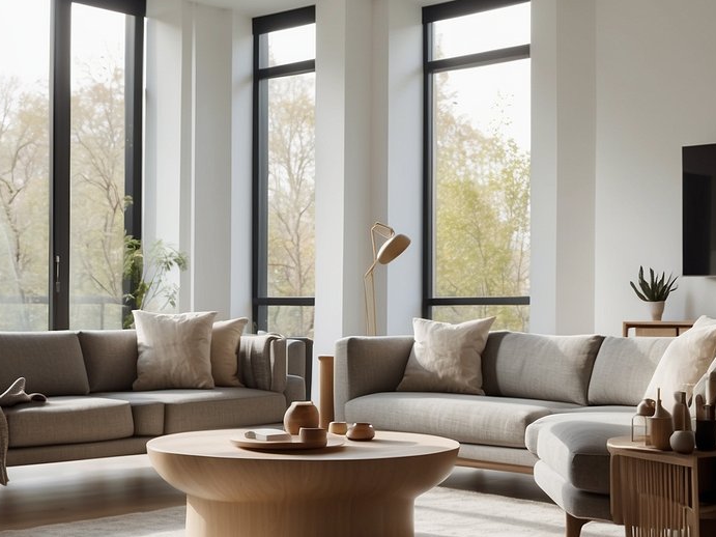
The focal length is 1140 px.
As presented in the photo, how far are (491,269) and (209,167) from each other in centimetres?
223

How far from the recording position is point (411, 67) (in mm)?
8688

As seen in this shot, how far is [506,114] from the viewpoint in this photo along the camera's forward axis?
838cm

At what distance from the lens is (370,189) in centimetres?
852

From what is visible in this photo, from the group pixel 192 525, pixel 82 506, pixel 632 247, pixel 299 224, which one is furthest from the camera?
pixel 299 224

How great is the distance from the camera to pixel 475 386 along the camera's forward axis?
5.68m

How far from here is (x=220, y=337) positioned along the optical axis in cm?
594

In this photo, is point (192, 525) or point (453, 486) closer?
point (192, 525)

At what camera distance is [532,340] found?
567cm

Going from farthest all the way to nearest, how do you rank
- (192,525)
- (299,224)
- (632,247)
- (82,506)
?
(299,224)
(632,247)
(82,506)
(192,525)

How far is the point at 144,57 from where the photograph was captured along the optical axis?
8548mm

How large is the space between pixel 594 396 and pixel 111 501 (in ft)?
7.28

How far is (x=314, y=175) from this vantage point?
341 inches

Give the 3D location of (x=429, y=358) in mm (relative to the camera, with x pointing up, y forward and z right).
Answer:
(-450, 5762, 356)

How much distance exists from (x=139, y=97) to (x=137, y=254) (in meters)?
1.20

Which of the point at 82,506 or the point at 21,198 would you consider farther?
the point at 21,198

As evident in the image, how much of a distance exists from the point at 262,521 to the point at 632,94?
4908mm

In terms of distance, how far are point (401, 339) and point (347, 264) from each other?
233 cm

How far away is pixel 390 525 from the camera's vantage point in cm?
362

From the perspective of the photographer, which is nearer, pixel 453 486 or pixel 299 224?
pixel 453 486

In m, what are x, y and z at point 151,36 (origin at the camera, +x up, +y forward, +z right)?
(1.74, 8.56, -1.55)

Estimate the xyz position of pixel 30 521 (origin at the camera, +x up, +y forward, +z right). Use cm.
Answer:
(-97, 427, -125)

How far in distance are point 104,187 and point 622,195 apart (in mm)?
3599
